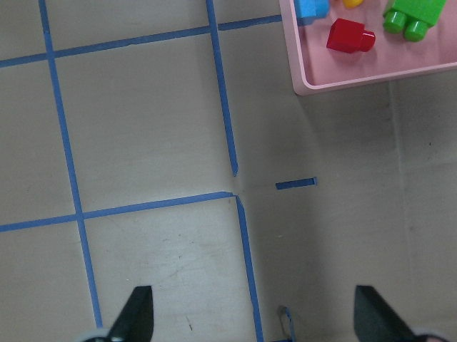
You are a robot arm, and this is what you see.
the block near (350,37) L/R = right
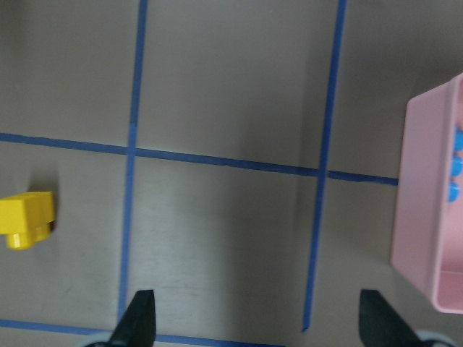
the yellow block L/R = left
